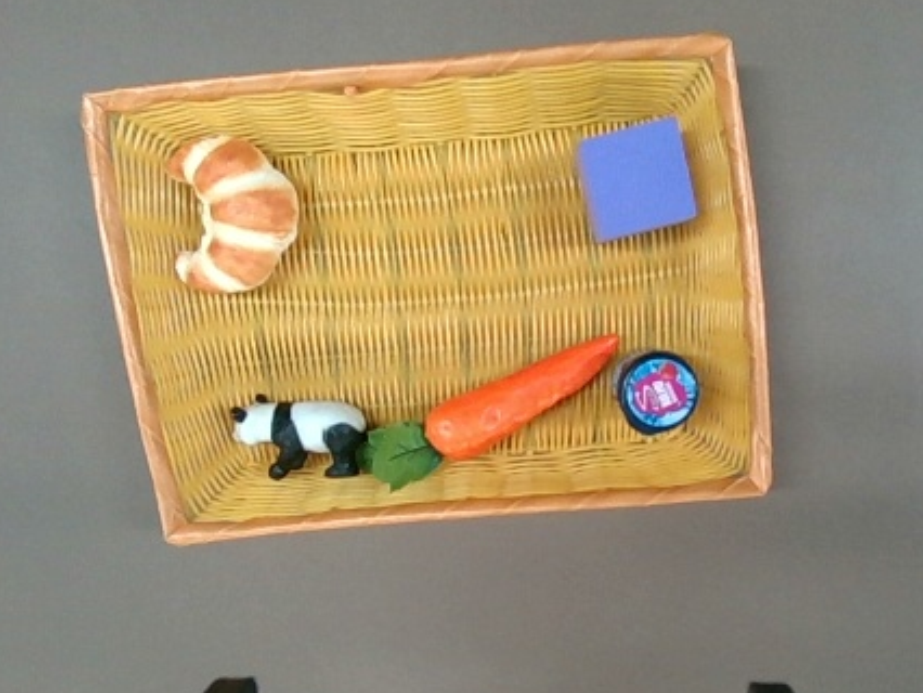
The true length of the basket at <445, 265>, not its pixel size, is 39.7 cm.
